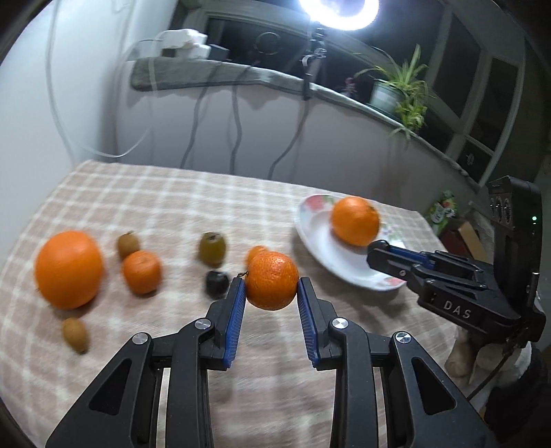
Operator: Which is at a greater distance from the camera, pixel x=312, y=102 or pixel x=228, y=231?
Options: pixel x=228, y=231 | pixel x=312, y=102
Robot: pixel x=312, y=102
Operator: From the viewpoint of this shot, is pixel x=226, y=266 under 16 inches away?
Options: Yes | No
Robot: Yes
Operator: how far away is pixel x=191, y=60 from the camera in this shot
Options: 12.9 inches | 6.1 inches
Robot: 12.9 inches
